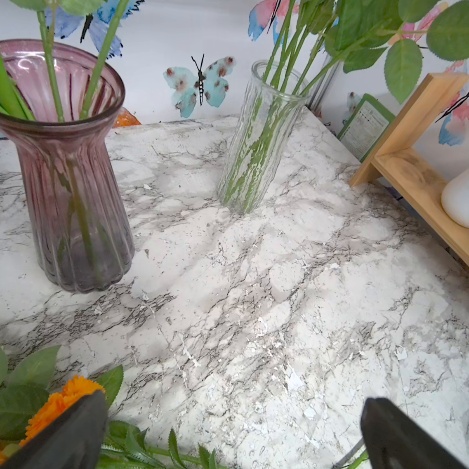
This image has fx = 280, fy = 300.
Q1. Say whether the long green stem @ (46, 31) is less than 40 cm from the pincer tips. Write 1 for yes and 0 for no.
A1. 1

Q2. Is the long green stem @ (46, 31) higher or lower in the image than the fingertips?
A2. higher

